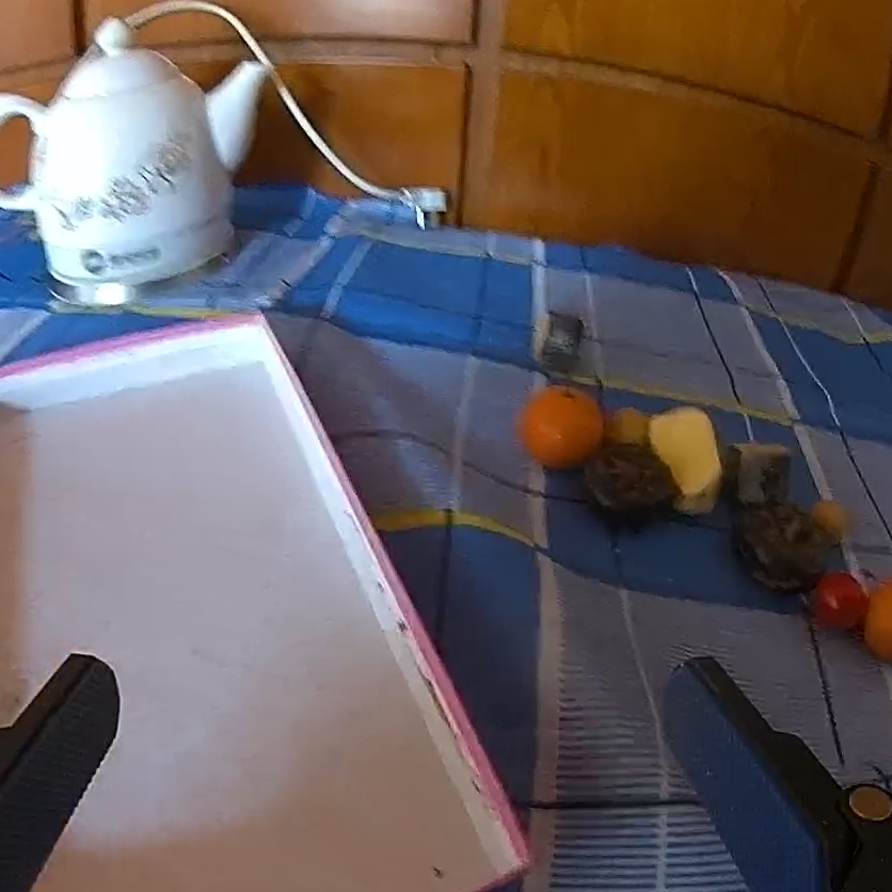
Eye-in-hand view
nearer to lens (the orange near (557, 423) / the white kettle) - The orange.
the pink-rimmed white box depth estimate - 27.2 cm.
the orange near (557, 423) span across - 3.9 cm.
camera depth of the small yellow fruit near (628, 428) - 31.0 cm.
